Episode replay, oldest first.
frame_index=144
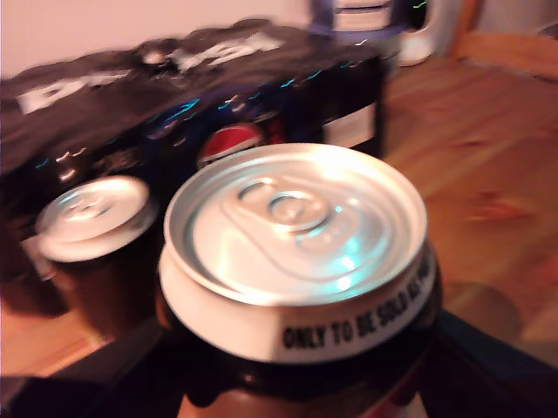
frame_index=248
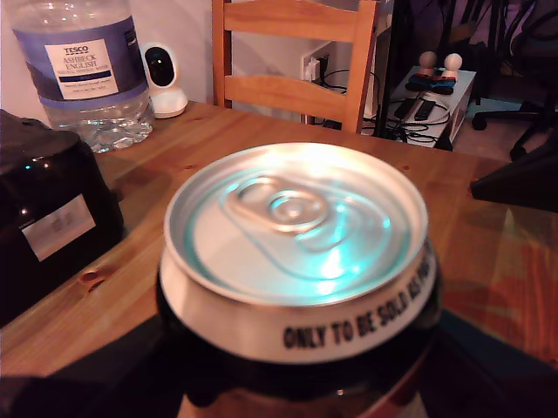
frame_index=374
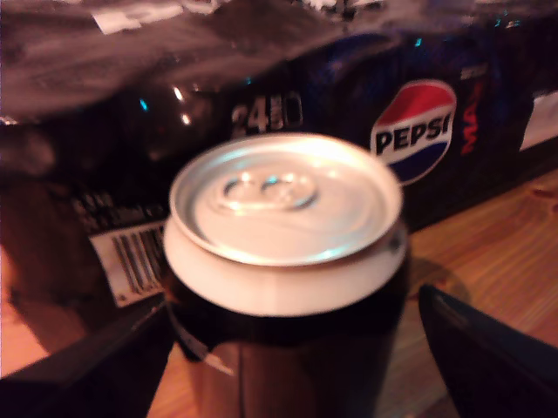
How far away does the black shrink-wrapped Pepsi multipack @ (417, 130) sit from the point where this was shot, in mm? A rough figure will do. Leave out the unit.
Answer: 207
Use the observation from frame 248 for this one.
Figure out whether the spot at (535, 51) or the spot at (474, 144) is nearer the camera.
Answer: spot at (535, 51)
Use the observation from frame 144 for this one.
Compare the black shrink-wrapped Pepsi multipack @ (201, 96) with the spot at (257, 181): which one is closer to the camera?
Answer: spot at (257, 181)
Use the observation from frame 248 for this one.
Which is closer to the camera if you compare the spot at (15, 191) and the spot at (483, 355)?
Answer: spot at (483, 355)
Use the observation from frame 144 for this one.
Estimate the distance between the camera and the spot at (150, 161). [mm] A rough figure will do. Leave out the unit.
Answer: 292
